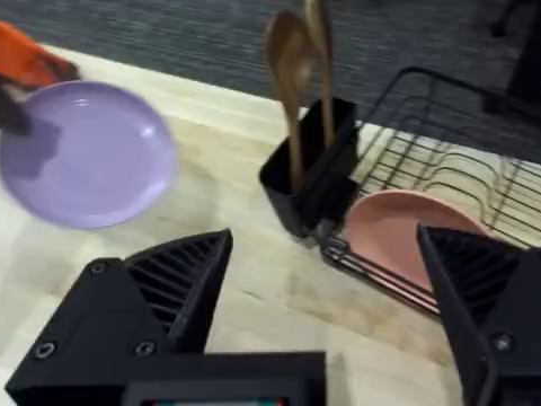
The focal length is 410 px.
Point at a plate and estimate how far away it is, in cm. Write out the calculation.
Position in the image: (89, 152)
Edge pixels: (24, 104), (148, 207)
Apparent span = √((148 - 24)² + (207 - 104)²) = 161 px
Physical span ≈ 16.5 cm
Depth = focal length × physical span / apparent span = 410 × 16.5 / 161 = 42.0 cm
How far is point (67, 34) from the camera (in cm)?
233.9
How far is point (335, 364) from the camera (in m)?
0.462
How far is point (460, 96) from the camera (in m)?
1.872
